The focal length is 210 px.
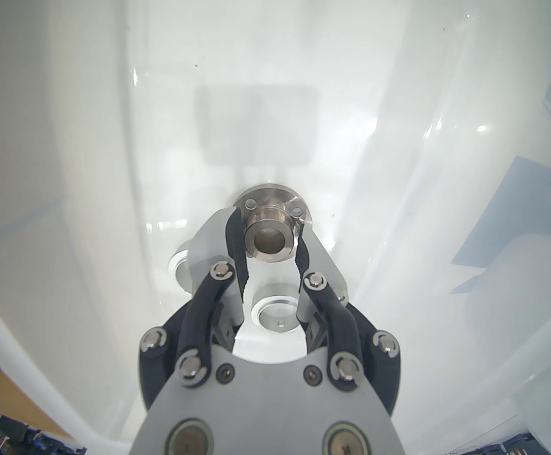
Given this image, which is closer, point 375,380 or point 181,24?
point 375,380

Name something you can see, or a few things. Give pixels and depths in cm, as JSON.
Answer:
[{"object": "metal flanged bushing", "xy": [269, 238], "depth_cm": 12.9}, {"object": "white translucent tray", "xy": [388, 129], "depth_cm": 11.4}]

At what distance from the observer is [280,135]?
11.8 centimetres

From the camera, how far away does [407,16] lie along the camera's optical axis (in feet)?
0.29

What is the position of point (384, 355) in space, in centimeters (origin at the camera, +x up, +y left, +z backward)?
(-4.2, -3.9, -6.7)

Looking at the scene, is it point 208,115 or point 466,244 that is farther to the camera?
point 466,244

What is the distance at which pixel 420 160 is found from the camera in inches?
4.76

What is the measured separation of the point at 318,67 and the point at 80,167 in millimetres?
157

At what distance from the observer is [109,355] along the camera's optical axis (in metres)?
0.21

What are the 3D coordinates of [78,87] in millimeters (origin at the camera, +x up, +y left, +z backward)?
(81, 108, -107)

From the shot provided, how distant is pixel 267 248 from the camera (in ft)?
0.43

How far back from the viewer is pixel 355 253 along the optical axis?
15.3 centimetres

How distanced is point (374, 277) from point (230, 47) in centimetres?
17.7

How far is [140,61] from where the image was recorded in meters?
0.10

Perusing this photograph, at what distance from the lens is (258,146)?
0.396 feet

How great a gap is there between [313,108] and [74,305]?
0.23 m

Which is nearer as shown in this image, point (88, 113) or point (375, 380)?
point (375, 380)

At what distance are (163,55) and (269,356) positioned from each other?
0.26 m
